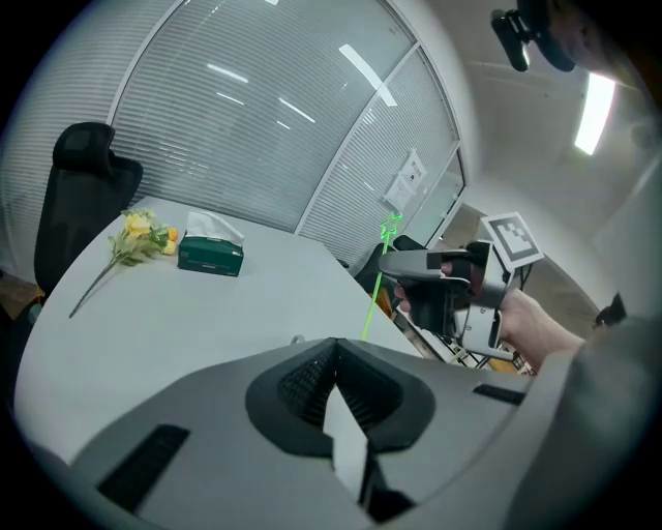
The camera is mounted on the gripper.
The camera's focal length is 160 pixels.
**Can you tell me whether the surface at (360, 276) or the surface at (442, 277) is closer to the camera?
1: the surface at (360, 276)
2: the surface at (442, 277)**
2

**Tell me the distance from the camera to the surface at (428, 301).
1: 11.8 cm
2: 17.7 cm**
2

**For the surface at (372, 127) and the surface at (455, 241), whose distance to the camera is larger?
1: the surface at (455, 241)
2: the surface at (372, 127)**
1

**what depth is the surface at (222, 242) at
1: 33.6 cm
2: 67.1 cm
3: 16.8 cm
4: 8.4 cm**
1

